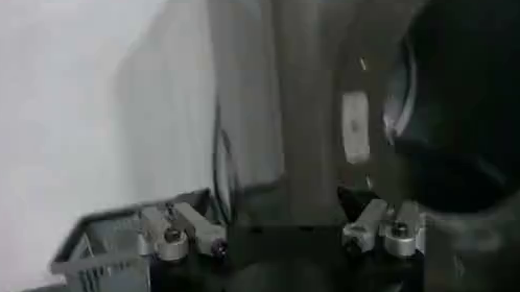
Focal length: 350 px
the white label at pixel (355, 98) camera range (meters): 0.43
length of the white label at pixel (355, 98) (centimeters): 9
